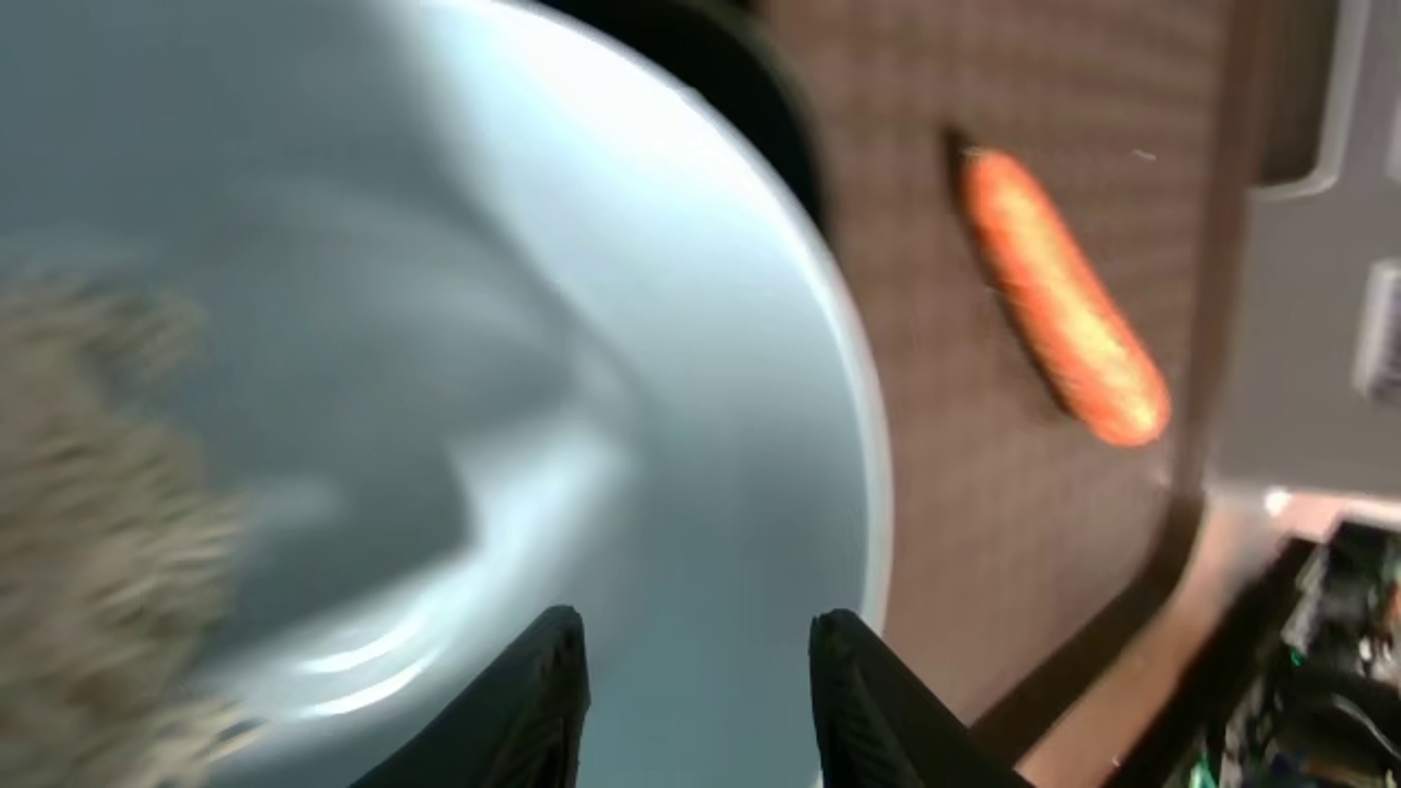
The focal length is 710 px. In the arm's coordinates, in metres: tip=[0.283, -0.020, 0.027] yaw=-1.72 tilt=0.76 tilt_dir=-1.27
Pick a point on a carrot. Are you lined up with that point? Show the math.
Carrot: at (1102, 371)
Going straight down, the gripper lands at: (560, 565)
Gap right in the image: about 0.170 m
Gap up in the image: about 0.025 m
Image right, in the arm's axes = (cos(yaw), sin(yaw)) = (cos(-1.72), sin(-1.72)) = (-0.149, -0.989)
Image up, in the arm's axes = (-sin(yaw), cos(yaw)) = (0.989, -0.149)
Move = gap right * image right + gap up * image up = 0.170 * (-0.149, -0.989) + 0.025 * (0.989, -0.149) = (-0.001, -0.172) m
Target = tip + move = (0.283, -0.020) + (-0.001, -0.172) = (0.282, -0.192) m
Distance to move = sqrt((-0.001)^2 + (-0.172)^2) = 0.172 m
Lined up (within 0.02 m)? 0.172 >= 0.02, so no
